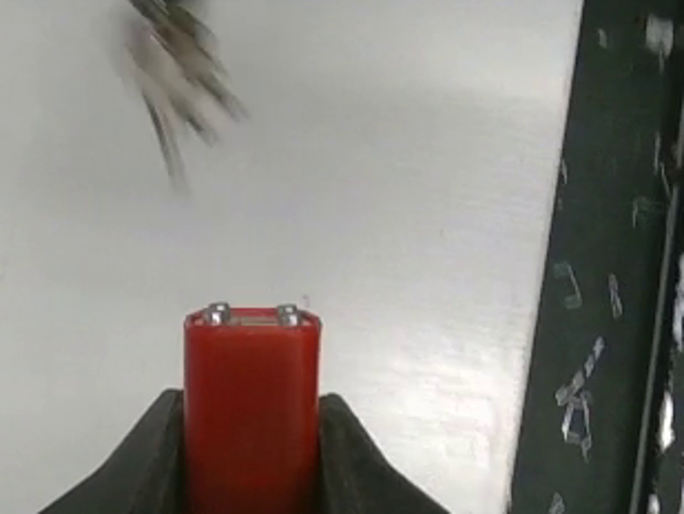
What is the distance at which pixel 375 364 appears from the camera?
0.297 metres

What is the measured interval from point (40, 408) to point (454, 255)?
157 mm

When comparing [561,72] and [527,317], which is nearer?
[527,317]

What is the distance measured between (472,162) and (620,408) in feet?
0.328

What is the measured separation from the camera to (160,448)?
0.366 ft

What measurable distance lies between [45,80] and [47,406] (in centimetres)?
12.6

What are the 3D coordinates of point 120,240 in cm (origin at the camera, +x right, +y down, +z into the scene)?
(-8.2, -0.6, 31.3)

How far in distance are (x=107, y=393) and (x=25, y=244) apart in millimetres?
65

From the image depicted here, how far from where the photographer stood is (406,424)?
29.2cm

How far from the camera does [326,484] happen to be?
0.106m

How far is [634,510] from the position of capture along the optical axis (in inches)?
11.40

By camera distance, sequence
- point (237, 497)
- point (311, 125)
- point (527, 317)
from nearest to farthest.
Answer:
point (237, 497), point (527, 317), point (311, 125)

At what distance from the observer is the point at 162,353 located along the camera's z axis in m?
0.302

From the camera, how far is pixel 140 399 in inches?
11.74

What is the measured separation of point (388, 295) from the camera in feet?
0.994

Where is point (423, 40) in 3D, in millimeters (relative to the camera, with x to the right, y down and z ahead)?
(30, -79, 325)

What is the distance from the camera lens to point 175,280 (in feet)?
1.011

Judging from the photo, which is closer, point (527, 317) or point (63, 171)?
point (527, 317)

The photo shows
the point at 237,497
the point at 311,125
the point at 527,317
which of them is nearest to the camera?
the point at 237,497

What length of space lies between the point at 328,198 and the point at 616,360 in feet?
0.381

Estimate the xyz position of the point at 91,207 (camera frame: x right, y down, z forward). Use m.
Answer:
(-0.094, -0.019, 0.316)

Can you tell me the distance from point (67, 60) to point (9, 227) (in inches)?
2.73
